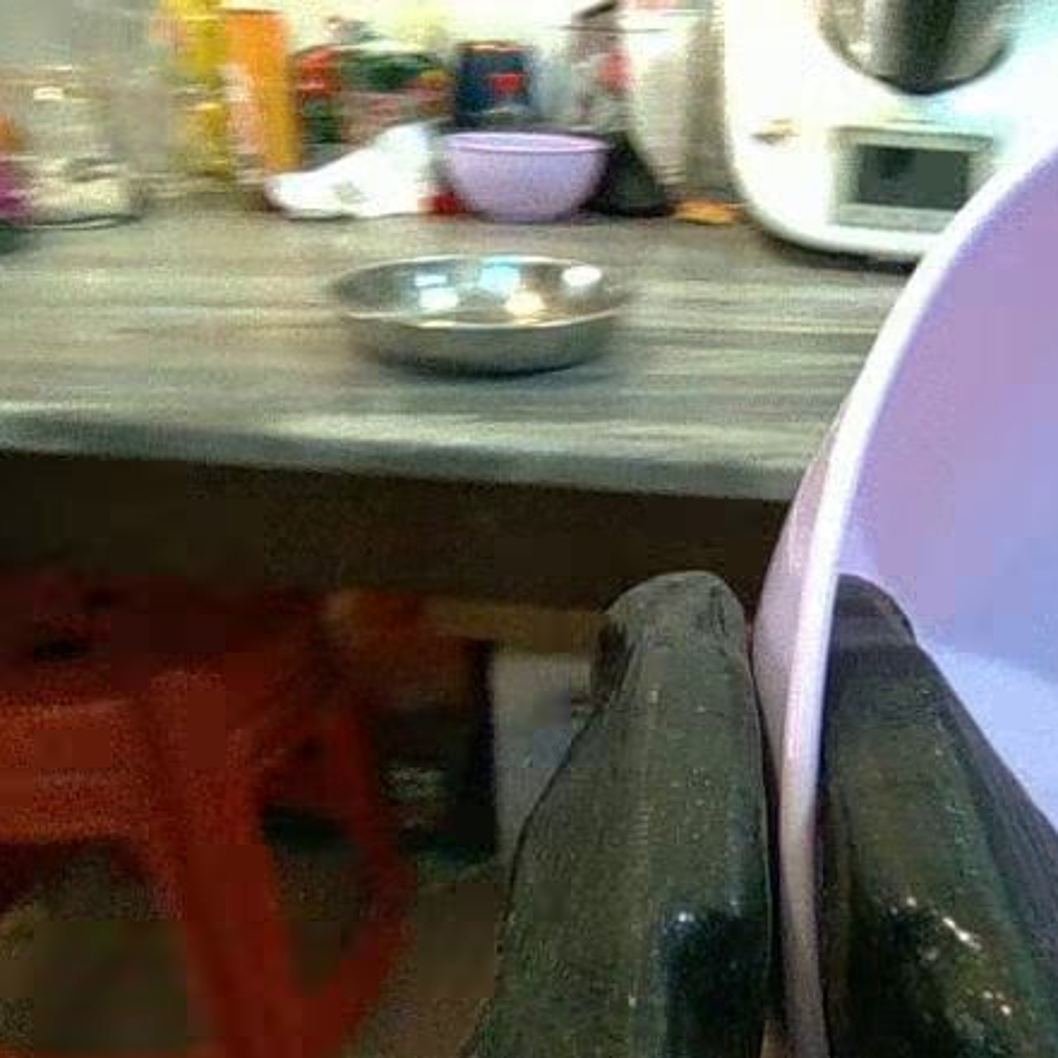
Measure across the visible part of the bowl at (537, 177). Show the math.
Physical span ≈ 13.3 cm
Endpoints: (449, 177), (598, 177)
Apparent span = 598 − 449 = 149 px
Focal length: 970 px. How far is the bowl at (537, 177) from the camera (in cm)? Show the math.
Distance = focal length × physical span ÷ apparent span = 970 × 13.3 ÷ 149 = 86.6 cm
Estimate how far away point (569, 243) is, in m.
0.800
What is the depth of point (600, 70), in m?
0.927
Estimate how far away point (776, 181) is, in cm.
73.7
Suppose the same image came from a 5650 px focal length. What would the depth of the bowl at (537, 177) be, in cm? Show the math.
Distance = focal length × physical span ÷ apparent span = 5650 × 13.3 ÷ 149 = 504.3 cm
